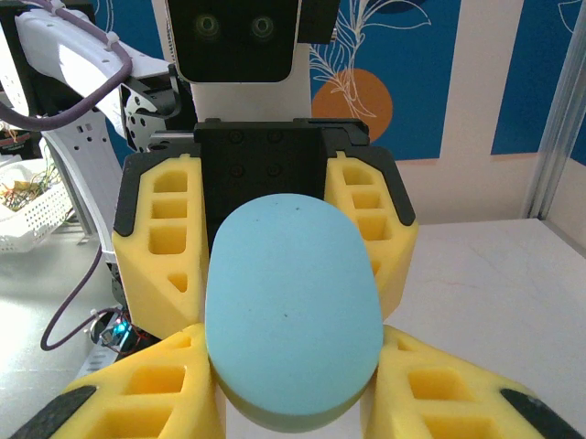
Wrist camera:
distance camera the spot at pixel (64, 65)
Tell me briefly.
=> Maybe 32.3 cm.
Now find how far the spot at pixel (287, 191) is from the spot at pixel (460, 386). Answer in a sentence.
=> My estimate is 11.0 cm.
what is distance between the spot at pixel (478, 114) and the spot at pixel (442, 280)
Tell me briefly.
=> About 34.4 cm apart.
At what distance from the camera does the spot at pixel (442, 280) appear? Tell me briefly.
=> Maybe 61.7 cm.
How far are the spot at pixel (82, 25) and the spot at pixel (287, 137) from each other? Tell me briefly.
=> approx 29.3 cm
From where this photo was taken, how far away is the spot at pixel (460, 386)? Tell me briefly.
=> About 6.4 cm.
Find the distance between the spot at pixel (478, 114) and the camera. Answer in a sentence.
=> It's 70.9 cm away.
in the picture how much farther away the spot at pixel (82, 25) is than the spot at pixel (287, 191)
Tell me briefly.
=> Something like 16.2 cm.
